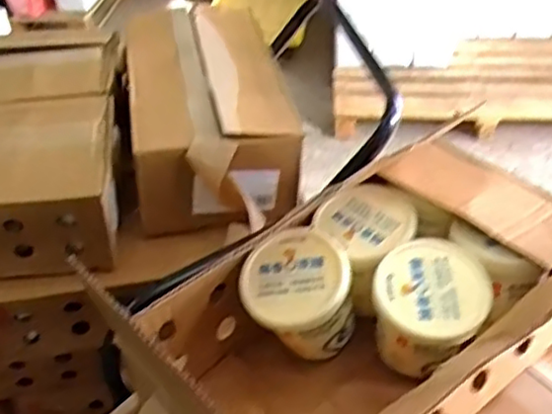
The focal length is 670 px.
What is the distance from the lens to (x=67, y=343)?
41.20 inches

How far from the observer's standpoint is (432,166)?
817 millimetres

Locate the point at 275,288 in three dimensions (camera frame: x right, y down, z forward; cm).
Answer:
(-0.1, 8.8, 73.0)

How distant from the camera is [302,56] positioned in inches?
108.60

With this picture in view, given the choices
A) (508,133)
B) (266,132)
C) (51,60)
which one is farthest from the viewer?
(508,133)

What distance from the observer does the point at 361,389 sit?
2.560ft

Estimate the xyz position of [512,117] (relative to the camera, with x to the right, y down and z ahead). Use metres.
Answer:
(0.794, -0.302, 2.294)

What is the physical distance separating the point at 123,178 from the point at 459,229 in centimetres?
51.0

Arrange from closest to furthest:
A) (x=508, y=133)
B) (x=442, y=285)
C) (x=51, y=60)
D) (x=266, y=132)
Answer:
1. (x=442, y=285)
2. (x=266, y=132)
3. (x=51, y=60)
4. (x=508, y=133)

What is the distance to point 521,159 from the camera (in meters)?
2.332

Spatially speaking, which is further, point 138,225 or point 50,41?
point 50,41

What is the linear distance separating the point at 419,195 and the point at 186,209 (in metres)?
0.371

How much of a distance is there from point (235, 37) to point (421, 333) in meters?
0.721

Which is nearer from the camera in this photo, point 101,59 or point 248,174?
point 248,174

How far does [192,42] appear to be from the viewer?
1.195 m

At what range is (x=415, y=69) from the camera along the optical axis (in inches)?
98.81

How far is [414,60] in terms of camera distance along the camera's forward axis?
2.545 m

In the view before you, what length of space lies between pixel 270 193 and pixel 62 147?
32.3 centimetres

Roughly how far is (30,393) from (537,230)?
852 millimetres

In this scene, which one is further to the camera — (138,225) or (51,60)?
(51,60)

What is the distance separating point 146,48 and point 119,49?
4.8 cm

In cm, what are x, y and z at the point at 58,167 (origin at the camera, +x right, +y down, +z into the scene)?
(-33.5, -6.1, 102.3)

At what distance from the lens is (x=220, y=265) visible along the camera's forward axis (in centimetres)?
74.1
